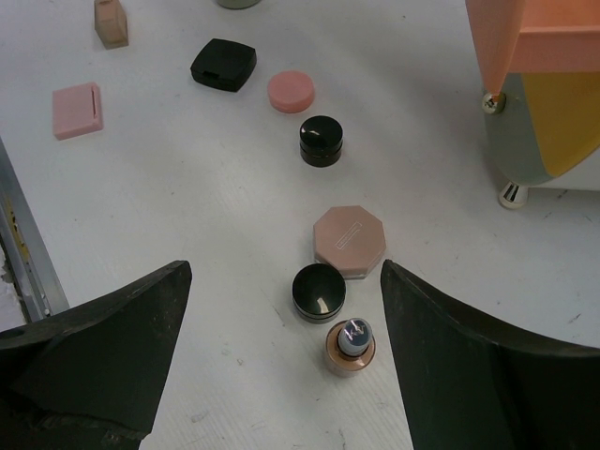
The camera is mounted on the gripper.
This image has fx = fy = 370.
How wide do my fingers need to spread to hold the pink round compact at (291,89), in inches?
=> 2.1 inches
